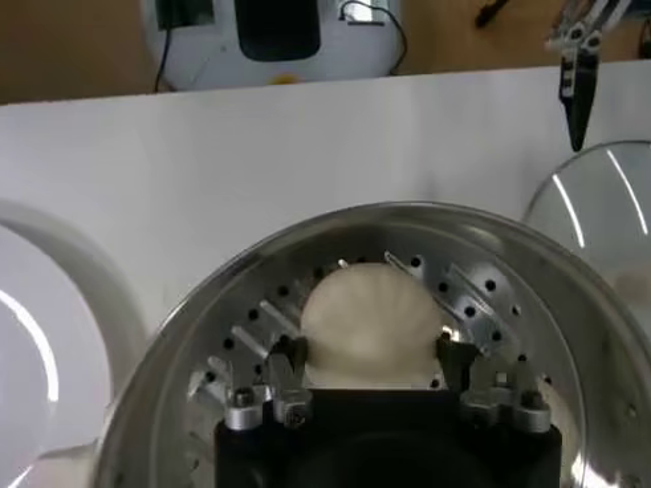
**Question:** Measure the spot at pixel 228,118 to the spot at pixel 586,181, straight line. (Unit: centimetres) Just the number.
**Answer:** 36.8

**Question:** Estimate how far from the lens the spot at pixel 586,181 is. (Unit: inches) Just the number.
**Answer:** 17.2

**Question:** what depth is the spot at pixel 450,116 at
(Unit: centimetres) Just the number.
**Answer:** 42.9

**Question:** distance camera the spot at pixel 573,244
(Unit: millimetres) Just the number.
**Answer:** 435

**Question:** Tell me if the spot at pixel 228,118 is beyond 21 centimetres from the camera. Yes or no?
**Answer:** Yes.

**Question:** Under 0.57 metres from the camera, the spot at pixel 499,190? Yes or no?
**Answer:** Yes.

